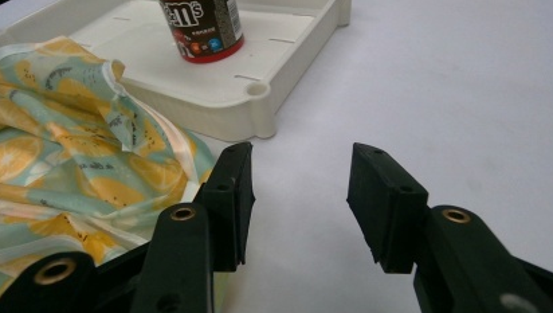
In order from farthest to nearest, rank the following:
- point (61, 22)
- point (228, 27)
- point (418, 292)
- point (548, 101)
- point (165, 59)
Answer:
point (61, 22), point (165, 59), point (228, 27), point (548, 101), point (418, 292)

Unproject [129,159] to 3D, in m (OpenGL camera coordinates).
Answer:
(-0.091, -0.002, -0.181)

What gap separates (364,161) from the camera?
0.300 ft

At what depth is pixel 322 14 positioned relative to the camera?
0.231 meters

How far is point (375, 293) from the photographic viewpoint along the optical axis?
0.132 m

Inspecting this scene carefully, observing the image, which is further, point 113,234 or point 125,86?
point 125,86

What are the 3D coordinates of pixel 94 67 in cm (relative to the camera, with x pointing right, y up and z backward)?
(-10.3, 5.0, -16.5)

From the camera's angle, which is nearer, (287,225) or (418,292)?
(418,292)

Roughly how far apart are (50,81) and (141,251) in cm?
17.1

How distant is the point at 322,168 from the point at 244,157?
9.5 cm

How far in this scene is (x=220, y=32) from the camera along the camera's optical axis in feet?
0.828

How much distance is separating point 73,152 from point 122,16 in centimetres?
28.2

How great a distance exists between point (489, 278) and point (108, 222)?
0.467 feet

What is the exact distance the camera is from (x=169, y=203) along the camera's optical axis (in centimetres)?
13.6

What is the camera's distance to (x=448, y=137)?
0.182 metres

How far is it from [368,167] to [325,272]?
0.074m

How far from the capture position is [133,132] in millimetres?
176

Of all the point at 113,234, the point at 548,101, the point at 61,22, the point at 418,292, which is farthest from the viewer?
the point at 61,22

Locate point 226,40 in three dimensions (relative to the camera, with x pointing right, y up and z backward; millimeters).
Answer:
(-45, 103, -260)

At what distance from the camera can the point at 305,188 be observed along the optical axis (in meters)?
0.172

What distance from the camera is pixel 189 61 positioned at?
0.274 metres

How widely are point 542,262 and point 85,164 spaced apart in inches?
9.09

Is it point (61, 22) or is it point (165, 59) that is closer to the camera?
point (165, 59)
